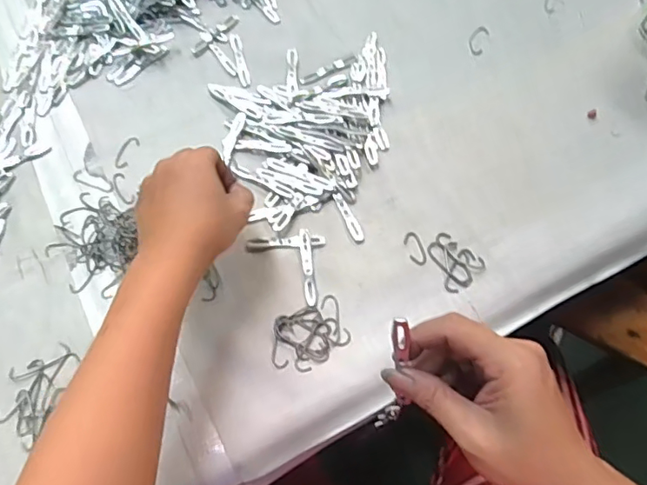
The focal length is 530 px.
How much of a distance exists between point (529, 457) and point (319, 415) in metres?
0.182

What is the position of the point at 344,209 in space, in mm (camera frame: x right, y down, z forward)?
(19, -31, 493)

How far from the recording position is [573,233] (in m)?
0.503

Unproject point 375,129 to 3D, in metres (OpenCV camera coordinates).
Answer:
(0.050, -0.111, 0.528)

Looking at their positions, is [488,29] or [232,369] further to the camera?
[488,29]

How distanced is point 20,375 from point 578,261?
48.9 cm

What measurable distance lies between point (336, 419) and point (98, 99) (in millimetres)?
398

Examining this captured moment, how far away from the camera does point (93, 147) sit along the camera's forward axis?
51.6 centimetres

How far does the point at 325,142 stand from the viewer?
0.512 meters

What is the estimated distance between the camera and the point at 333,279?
0.465 m

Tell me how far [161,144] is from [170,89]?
70mm

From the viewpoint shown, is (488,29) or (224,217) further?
(488,29)

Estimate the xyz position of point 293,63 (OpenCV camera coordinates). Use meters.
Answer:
(-0.032, -0.190, 0.562)

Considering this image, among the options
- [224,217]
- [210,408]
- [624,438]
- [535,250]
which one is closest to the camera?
[224,217]

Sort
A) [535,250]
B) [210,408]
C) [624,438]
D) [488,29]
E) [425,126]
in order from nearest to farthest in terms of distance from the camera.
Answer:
[210,408] < [535,250] < [425,126] < [488,29] < [624,438]

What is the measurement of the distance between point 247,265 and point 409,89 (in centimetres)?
25.1

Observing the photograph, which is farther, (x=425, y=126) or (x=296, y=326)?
(x=425, y=126)

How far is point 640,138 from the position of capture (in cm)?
53.8

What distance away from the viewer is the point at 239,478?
406 millimetres

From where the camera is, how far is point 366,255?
47.7cm

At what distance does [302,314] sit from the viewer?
451 mm

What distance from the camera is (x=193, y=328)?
0.442m

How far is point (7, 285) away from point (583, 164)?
548 millimetres
